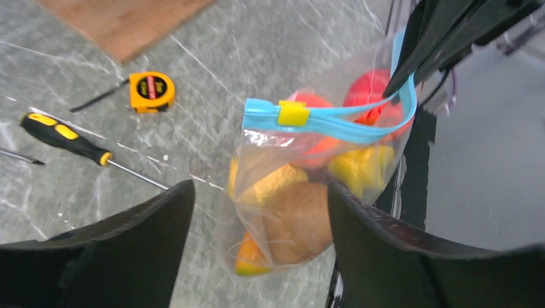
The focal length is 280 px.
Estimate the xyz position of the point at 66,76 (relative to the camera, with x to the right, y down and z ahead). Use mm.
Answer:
(-276, -108, 369)

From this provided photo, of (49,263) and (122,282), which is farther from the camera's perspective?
(122,282)

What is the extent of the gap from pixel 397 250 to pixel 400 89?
0.154 m

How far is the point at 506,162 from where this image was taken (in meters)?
0.507

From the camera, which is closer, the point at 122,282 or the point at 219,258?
the point at 122,282

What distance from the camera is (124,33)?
405mm

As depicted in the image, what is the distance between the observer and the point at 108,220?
9.1cm

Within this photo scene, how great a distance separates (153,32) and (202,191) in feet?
0.856

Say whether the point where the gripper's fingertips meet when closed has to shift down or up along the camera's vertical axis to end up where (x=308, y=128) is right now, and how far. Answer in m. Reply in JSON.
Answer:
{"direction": "up", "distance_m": 0.032}

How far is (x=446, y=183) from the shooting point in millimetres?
451

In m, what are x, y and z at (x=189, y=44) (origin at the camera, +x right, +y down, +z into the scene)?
(-0.131, -0.178, 0.442)

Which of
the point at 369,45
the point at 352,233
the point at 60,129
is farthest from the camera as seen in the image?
the point at 369,45

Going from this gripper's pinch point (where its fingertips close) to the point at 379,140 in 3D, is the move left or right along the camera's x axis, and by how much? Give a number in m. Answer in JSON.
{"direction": "right", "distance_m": 0.065}

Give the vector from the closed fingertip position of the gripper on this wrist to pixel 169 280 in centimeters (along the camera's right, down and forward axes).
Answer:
(-3.7, 3.5, -3.5)

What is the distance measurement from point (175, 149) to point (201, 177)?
0.169 feet

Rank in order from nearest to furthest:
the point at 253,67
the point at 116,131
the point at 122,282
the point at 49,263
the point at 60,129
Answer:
the point at 49,263 → the point at 122,282 → the point at 60,129 → the point at 116,131 → the point at 253,67

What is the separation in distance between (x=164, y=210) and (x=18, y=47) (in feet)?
1.412

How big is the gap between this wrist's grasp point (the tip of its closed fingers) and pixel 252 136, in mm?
29

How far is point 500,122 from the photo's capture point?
55.1 cm

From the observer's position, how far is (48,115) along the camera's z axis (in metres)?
0.343

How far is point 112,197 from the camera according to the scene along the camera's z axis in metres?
0.322

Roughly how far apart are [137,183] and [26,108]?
0.169 metres

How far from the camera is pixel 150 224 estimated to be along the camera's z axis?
0.095m

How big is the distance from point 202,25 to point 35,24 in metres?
0.234

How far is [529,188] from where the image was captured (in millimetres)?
494

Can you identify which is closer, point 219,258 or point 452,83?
point 219,258

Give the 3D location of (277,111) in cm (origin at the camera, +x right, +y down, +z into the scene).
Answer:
(0.3, -2.1, 13.1)
